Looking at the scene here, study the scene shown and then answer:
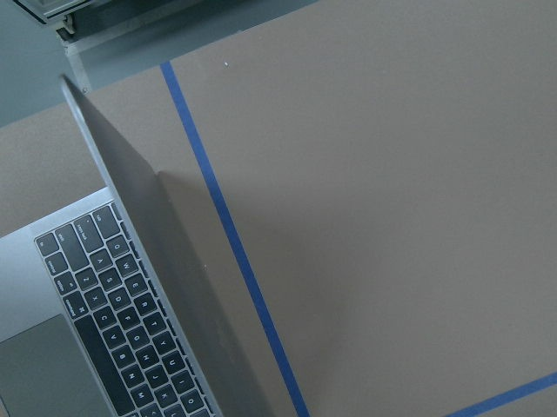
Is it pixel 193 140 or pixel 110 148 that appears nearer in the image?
pixel 110 148

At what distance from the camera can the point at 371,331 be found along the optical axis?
37.6cm

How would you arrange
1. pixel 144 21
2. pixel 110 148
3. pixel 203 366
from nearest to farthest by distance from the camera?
pixel 203 366 → pixel 110 148 → pixel 144 21

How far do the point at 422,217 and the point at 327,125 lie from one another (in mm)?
124

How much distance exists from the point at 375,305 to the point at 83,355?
0.28 meters

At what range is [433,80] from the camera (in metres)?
0.38

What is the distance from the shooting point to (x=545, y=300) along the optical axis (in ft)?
1.22

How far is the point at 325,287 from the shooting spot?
378 mm

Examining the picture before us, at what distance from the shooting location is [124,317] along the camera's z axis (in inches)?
14.67

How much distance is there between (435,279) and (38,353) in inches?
14.79

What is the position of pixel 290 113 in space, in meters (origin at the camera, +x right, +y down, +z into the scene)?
(0.011, -0.092, 0.382)

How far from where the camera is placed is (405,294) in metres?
0.38

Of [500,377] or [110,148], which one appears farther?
[500,377]

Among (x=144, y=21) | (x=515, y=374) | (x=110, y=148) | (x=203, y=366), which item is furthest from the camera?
(x=144, y=21)

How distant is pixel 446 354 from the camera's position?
1.223 feet

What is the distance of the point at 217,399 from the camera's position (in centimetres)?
17.8

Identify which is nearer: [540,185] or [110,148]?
[110,148]

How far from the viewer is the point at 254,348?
379 millimetres

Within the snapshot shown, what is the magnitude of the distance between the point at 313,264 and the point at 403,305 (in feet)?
0.30

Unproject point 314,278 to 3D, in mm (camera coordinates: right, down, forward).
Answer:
(34, 64, 379)

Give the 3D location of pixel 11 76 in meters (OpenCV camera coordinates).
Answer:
(-0.857, -0.432, 1.291)

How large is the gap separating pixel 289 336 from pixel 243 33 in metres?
0.29

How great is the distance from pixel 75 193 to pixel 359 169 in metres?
0.27
